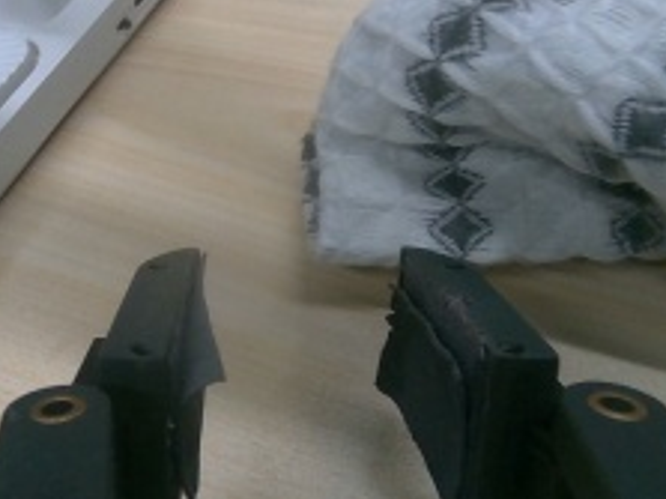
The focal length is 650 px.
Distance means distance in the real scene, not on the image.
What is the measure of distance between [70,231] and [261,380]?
66 millimetres

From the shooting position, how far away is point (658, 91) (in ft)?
0.385

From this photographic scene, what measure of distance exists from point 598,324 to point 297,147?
0.083 m

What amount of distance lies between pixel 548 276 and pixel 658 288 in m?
0.022

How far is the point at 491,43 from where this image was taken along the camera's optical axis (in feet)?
0.404

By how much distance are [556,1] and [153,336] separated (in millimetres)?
98

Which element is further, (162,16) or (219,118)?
(162,16)

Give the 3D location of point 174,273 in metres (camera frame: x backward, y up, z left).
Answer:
(-0.093, -0.003, 0.023)

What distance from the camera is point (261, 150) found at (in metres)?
0.174

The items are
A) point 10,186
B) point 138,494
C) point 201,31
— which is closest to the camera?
point 138,494

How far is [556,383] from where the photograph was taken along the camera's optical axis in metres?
0.076

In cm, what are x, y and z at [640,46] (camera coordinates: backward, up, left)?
(-12.0, 3.5, -5.2)

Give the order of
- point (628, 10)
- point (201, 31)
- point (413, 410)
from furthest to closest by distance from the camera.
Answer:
point (201, 31), point (628, 10), point (413, 410)

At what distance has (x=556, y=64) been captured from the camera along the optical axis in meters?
0.119

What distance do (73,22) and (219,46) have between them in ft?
0.144

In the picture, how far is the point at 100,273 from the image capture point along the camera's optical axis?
154 millimetres

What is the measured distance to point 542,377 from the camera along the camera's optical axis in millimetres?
75

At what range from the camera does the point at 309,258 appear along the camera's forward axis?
0.155 m

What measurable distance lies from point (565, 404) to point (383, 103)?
0.079 m

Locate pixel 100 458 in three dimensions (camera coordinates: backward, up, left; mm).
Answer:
(-57, -19, 22)

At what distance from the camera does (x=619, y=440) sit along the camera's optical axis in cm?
6.6

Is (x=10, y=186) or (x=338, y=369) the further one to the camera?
(x=10, y=186)

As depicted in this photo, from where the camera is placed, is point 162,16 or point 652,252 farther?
point 162,16
